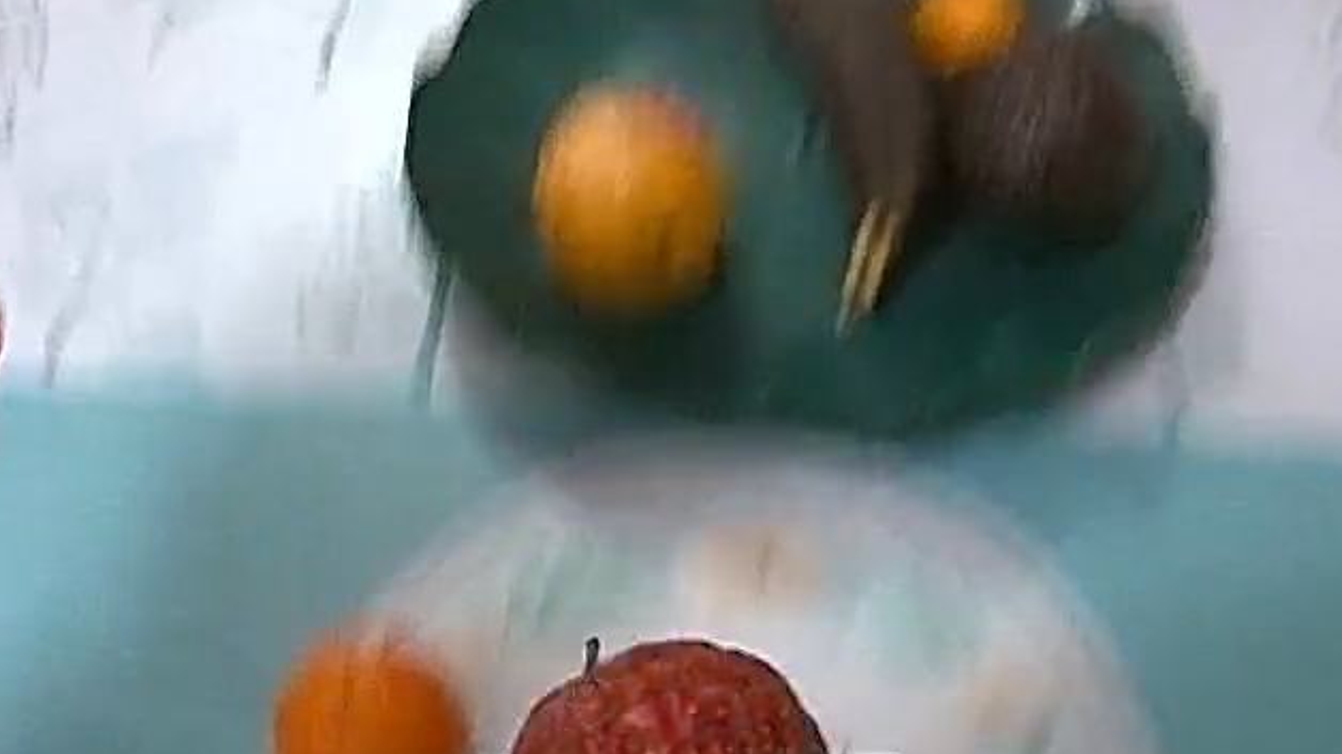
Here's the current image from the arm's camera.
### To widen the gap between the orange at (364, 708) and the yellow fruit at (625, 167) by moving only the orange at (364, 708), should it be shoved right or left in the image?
left

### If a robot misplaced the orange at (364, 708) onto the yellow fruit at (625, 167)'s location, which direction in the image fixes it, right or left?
left

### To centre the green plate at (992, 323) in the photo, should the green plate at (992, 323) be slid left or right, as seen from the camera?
left

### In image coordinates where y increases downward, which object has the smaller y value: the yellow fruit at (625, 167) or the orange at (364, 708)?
the yellow fruit

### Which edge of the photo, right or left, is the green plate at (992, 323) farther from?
left

